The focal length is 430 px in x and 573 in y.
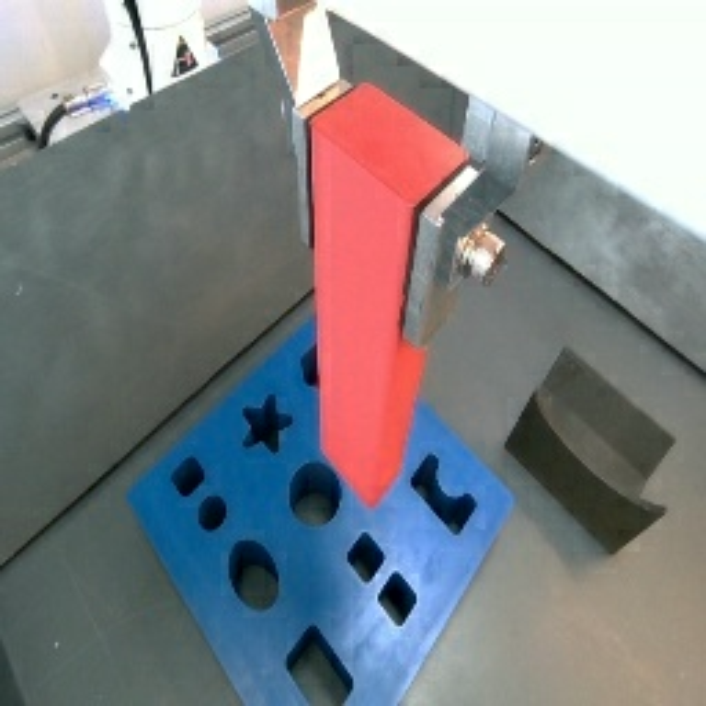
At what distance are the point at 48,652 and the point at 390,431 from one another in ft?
1.060

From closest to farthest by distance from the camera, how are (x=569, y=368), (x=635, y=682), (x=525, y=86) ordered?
(x=525, y=86)
(x=635, y=682)
(x=569, y=368)

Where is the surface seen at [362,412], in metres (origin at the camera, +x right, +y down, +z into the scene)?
(0.008, 0.018, 0.186)

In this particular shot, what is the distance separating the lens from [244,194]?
453mm

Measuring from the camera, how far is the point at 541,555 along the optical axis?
0.388 m

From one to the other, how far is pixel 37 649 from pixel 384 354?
1.160 feet

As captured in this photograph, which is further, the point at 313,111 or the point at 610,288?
the point at 610,288

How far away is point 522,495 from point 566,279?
0.824 feet

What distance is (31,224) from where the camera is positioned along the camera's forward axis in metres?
0.352

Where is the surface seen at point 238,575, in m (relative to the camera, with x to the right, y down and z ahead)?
(-0.088, 0.136, 0.355)

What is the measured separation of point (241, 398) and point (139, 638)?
16.4 centimetres

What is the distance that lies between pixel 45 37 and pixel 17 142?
12.2 centimetres

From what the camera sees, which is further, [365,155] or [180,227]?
[180,227]

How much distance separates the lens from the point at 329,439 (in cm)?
22.7

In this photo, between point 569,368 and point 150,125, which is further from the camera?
point 569,368

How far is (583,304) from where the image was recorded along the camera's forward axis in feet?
1.755

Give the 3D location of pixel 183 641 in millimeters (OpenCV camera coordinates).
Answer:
(-128, 170, 341)

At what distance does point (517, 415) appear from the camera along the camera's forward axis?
0.456m

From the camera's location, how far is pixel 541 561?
0.386m

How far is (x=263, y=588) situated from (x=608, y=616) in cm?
29.5

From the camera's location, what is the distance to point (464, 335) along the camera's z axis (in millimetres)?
503

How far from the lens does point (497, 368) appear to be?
48.3 centimetres

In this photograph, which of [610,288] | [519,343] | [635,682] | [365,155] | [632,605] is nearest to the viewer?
[365,155]
